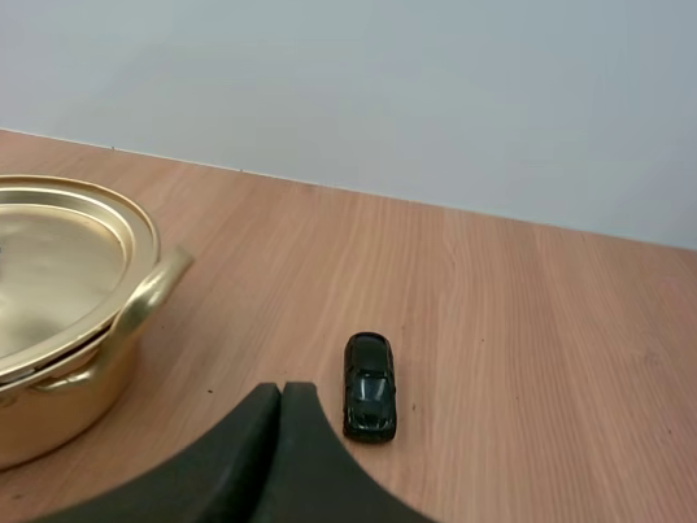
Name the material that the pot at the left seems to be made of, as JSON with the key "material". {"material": "metal"}
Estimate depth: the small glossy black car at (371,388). 263mm
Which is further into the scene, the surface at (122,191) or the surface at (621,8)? the surface at (122,191)
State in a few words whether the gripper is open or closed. It looks closed.
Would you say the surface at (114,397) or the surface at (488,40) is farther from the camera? the surface at (488,40)
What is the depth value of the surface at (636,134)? 419mm
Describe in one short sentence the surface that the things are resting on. They are resting on a light brown surface with a wood grain, in front of a plain pale wall.
